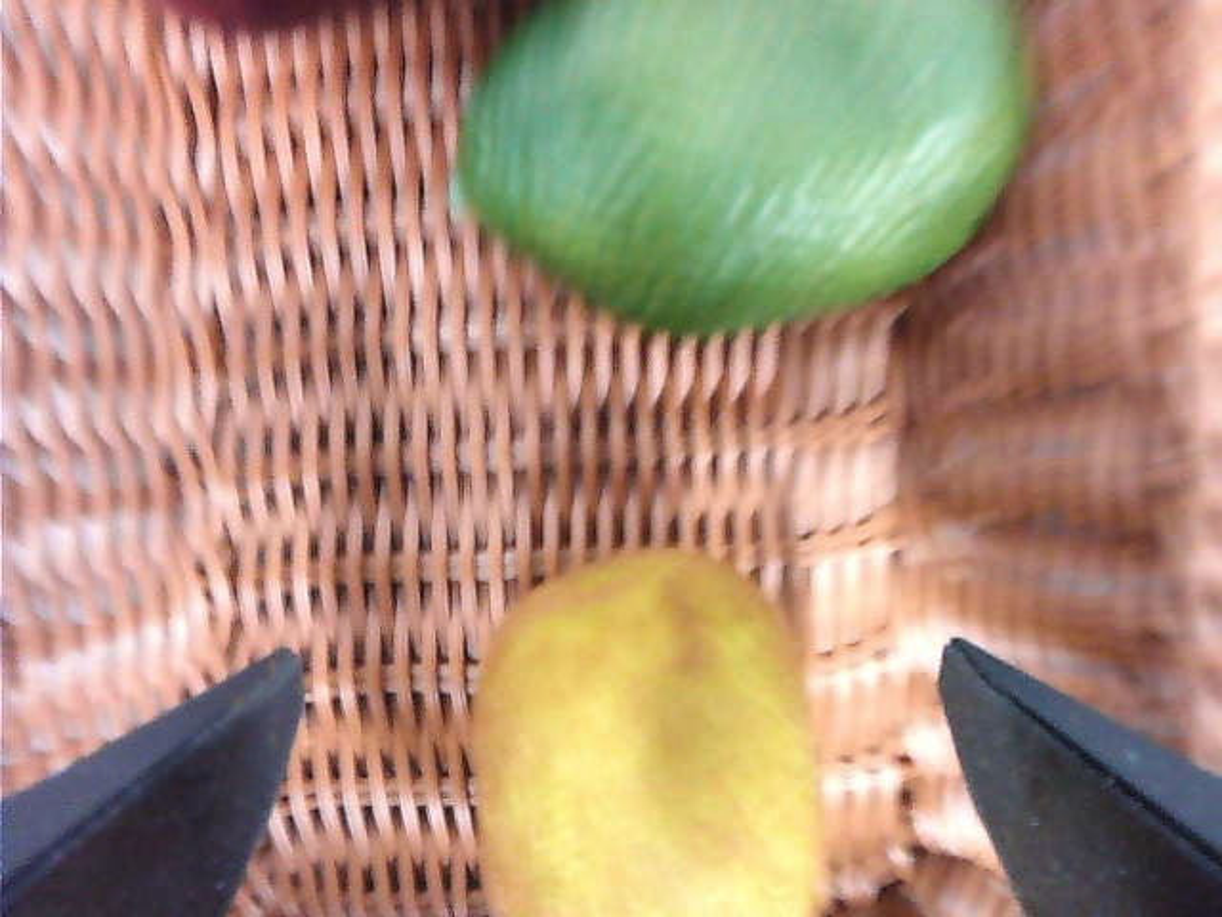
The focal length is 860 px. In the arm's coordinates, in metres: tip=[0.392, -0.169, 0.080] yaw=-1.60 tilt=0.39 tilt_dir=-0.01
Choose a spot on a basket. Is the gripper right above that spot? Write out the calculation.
Basket: at (316, 425)
Spot straight below the gripper: (632, 668)
Error right in the picture ≈ -0.061 m
Error up in the picture ≈ 0.039 m
Picture right, in the arm's axes = (cos(yaw), sin(yaw)) = (cos(-1.60), sin(-1.60)) = (-0.029, -1.000)
Picture up, in the arm's axes = (-sin(yaw), cos(yaw)) = (1.000, -0.029)
Move = error right · picture right + error up · picture up = -0.061 · (-0.029, -1.000) + 0.039 · (1.000, -0.029) = (0.041, 0.060) m
New position = tip + move = (0.392, -0.169) + (0.041, 0.060) = (0.433, -0.109) m
Distance to move = √(0.041² + 0.060²) = 0.073 m
Lined up (within 0.02 m)? 0.073 ≥ 0.02, so no
